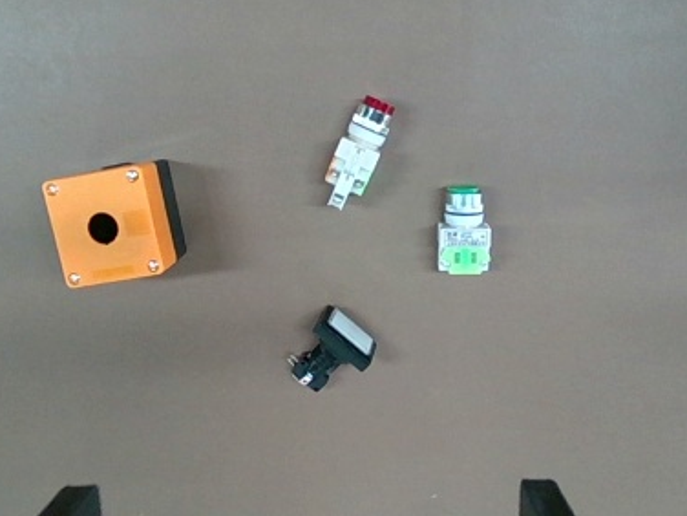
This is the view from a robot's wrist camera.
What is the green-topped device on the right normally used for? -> As a push button to operate equipment
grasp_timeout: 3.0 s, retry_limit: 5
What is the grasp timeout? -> 3.0 s
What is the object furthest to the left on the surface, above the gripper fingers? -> An orange and black box with a hole
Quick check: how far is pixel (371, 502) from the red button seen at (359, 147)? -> In the real scene, pixel (371, 502) and the red button seen at (359, 147) are separated by 29.8 cm, point to point.
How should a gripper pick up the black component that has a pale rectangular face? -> Grip it gently by the sides of its black head, avoiding the metal pins.
